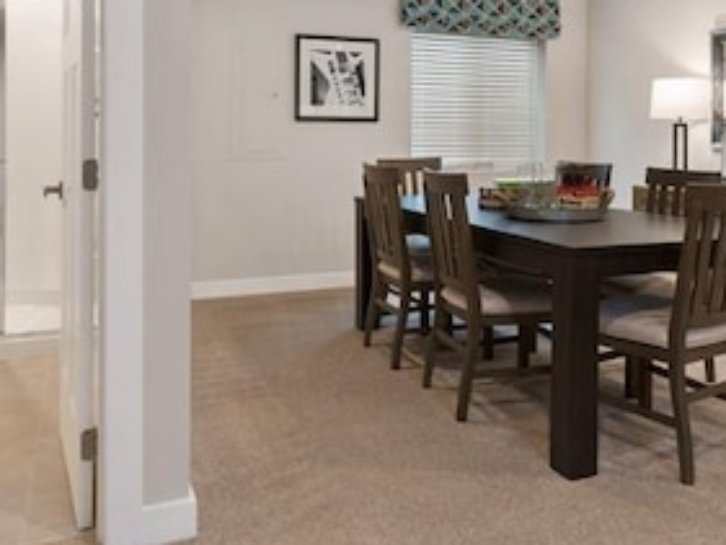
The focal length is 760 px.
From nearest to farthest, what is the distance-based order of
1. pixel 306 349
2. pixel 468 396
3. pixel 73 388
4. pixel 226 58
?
pixel 73 388 < pixel 468 396 < pixel 306 349 < pixel 226 58

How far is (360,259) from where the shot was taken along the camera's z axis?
438 cm

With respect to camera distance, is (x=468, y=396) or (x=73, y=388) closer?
(x=73, y=388)

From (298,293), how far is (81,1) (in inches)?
135

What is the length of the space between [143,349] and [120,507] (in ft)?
1.36

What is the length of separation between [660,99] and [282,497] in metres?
3.61

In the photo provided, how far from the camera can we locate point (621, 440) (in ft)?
9.17

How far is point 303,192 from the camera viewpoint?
5.39 meters

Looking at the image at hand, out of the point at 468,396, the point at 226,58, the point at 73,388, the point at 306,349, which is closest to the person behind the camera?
the point at 73,388

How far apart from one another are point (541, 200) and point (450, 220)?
1.82ft

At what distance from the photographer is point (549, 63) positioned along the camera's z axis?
19.2 feet

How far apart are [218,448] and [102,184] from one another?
1.17 m

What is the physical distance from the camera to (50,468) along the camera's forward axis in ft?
8.81

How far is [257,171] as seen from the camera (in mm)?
5257

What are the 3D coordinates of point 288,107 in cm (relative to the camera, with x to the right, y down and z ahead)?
(-52, -118, 525)

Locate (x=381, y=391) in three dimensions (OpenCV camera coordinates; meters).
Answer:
(0.09, 0.50, 3.35)

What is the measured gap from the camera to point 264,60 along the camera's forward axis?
5.15 meters

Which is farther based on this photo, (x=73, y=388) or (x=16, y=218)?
(x=16, y=218)

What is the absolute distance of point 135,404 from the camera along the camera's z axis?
6.90ft

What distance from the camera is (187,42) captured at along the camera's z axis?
2.02 m

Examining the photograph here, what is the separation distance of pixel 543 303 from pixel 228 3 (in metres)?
3.23

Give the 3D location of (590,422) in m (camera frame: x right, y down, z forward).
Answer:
(0.74, 0.48, 2.48)

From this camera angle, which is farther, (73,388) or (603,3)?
(603,3)
